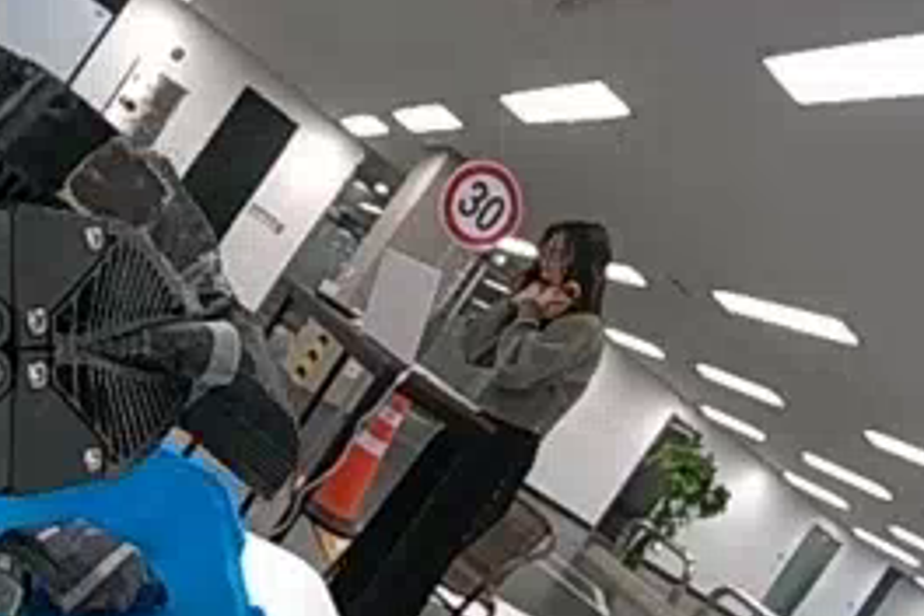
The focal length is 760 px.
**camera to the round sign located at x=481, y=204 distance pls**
380.5 cm

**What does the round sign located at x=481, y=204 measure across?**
41.8 cm

